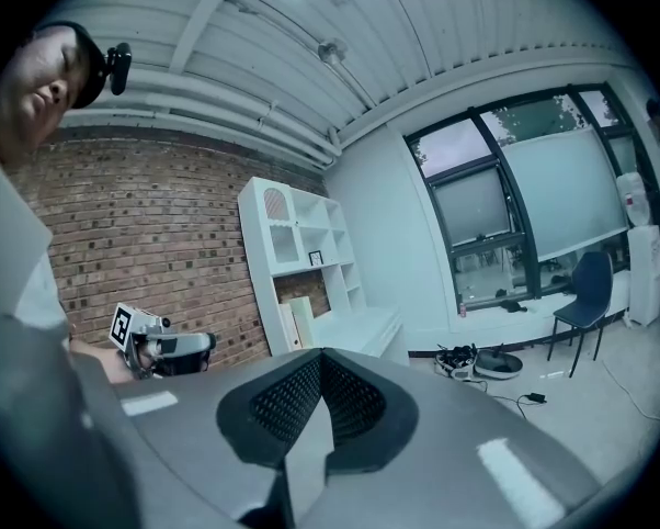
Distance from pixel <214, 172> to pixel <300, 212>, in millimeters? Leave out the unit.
798
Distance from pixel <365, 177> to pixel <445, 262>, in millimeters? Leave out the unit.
1257
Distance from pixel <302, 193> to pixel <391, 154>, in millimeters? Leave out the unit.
1133
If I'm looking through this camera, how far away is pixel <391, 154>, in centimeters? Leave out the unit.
156.6
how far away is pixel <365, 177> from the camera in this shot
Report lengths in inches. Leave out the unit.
69.7
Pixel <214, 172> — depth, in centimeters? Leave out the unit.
100.5
